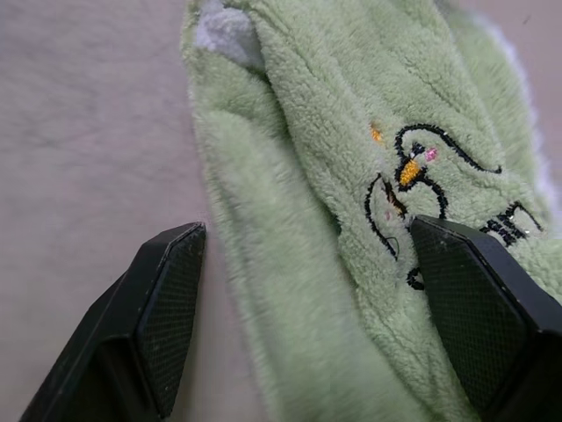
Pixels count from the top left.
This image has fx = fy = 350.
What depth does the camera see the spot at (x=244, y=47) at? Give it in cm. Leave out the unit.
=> 9.4
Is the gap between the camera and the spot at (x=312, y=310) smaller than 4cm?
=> No.
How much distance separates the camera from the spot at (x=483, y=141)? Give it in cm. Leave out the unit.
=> 10.8
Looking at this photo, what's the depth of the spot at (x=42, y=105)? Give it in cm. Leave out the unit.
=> 10.5
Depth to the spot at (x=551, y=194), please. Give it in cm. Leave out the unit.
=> 11.4
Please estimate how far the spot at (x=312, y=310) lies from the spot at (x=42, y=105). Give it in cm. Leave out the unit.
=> 10.1
